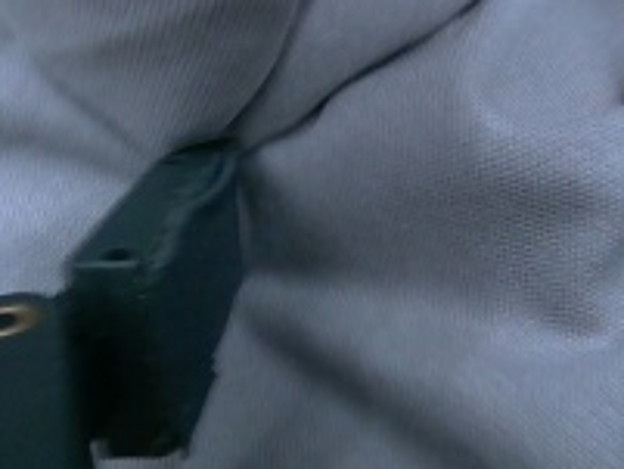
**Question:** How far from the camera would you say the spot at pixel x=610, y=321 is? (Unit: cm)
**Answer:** 8.9 centimetres

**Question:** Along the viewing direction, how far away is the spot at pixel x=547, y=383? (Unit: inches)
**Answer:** 3.4 inches

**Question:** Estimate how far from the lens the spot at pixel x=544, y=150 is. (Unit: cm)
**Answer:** 8.9 centimetres

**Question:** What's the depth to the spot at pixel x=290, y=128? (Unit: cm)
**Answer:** 11.0 centimetres

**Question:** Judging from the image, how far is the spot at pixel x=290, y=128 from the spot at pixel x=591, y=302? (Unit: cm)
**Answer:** 5.3 centimetres

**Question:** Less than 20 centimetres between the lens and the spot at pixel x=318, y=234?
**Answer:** yes

